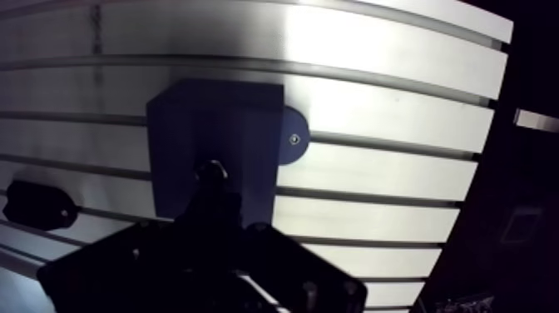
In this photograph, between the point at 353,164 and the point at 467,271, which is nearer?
the point at 353,164

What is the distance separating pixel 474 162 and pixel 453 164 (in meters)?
0.023

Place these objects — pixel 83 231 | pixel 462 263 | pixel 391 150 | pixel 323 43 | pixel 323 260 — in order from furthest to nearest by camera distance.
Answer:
pixel 462 263, pixel 83 231, pixel 391 150, pixel 323 43, pixel 323 260

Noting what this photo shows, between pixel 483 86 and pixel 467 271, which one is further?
pixel 467 271

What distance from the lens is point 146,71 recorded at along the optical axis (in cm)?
21.8

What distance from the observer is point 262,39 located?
0.207 m

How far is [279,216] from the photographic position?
272mm

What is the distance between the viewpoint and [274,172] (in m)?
0.173

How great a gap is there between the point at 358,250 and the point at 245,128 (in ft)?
0.615

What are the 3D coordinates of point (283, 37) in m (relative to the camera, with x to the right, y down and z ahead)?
(0.005, -0.087, 0.206)

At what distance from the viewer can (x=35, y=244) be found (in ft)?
1.020

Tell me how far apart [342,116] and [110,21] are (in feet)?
0.628

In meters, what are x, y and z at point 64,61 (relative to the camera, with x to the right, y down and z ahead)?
(-0.181, -0.089, 0.219)

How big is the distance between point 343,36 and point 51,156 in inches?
11.03

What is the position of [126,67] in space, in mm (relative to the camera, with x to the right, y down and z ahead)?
(-114, -75, 216)

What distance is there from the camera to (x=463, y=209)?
139.6cm

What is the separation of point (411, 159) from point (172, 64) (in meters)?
0.201

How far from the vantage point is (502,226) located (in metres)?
1.460

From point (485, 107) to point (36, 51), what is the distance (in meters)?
0.389

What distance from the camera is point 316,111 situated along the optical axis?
22.9cm

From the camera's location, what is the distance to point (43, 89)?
0.223m

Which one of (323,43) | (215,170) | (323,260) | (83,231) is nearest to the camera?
(323,260)

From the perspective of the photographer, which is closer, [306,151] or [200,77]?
[200,77]
